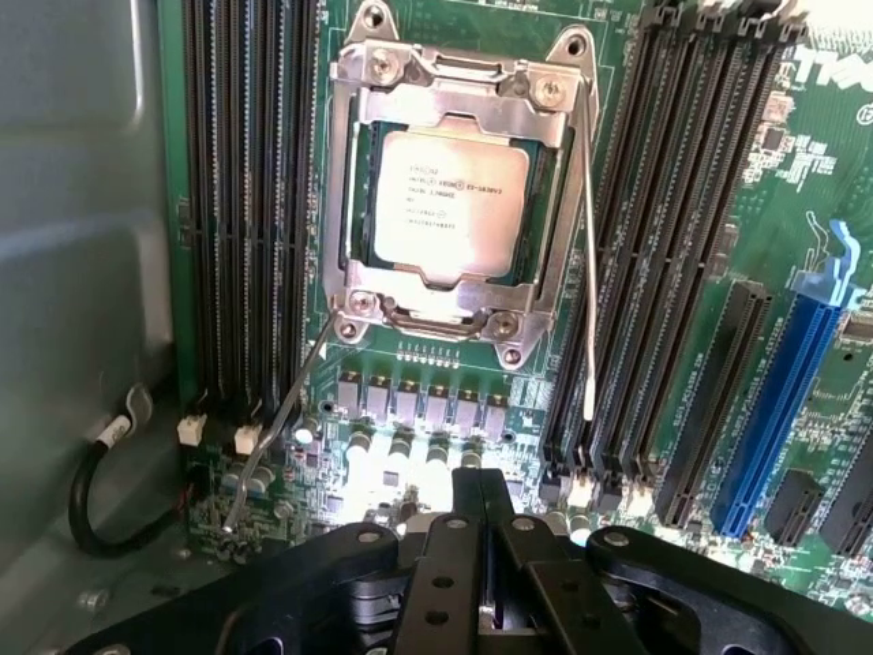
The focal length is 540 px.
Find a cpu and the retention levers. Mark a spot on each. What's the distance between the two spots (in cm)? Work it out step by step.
Cpu: at (457, 202), depth ≈ 15.8 cm
Retention levers: at (589, 247), depth ≈ 16.3 cm
Gap across the image ≈ 4.2 cm
Depth gap = 16.3 - 15.8 = 0.5 cm
Straight-line distance = √(gap across the image² + depth gap²) = √(4.2² + 0.5²) = 4.2 cm
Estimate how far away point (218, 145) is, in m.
0.16
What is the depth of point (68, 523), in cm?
15.9
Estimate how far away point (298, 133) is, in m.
0.16
